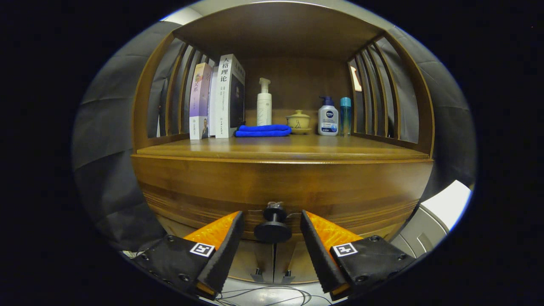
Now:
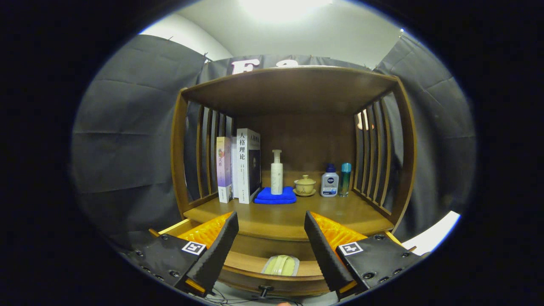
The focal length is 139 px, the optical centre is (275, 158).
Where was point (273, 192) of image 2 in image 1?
[259, 124]
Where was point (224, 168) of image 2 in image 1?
[200, 93]
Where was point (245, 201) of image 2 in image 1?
[224, 134]
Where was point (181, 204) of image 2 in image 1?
[136, 139]
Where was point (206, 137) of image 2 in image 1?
[184, 70]
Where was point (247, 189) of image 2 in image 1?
[227, 119]
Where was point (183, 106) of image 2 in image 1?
[171, 39]
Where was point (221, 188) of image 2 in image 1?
[193, 118]
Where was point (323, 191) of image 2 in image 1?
[321, 127]
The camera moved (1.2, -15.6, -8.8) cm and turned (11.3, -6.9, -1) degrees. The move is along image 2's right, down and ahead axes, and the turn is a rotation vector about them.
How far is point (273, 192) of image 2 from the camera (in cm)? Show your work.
Same point in image 1: (259, 124)
Lens distortion: too large to triangulate
Depth ≈ 47.3 cm
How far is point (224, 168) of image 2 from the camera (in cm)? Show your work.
Same point in image 1: (200, 93)
Lens distortion: too large to triangulate
Depth ≈ 40.1 cm
